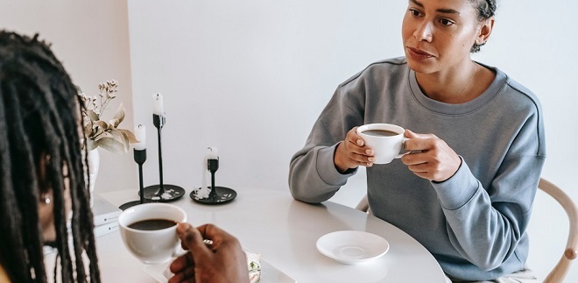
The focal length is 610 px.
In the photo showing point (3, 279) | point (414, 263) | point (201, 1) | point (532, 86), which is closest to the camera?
point (3, 279)

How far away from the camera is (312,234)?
1.39 meters

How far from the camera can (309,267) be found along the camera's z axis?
1231 mm

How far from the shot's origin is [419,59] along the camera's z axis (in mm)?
1467

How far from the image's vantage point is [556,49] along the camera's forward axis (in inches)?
84.7

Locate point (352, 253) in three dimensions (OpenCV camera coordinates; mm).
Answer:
(135, 238, 1298)

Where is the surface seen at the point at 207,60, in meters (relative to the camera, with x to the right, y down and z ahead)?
(-0.26, -0.25, 1.91)

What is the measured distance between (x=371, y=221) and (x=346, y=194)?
2.25 ft

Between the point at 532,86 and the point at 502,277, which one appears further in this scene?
the point at 532,86

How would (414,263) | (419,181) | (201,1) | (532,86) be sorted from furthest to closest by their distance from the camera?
1. (532,86)
2. (201,1)
3. (419,181)
4. (414,263)

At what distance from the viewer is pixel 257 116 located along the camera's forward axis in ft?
6.60

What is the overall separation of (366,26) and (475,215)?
864 mm

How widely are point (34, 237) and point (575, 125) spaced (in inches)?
79.2

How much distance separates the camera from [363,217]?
1.51m

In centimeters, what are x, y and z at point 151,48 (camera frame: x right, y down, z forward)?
(-42, -28, 186)

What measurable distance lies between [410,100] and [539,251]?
3.81ft

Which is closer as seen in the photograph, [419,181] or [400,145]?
[400,145]

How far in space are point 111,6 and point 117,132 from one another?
26.7 inches

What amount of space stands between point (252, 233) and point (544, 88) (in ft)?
4.40

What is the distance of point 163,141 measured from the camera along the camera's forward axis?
1.96m

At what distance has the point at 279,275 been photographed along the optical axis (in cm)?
116

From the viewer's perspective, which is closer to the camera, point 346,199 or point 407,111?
point 407,111

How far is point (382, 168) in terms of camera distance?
158 centimetres
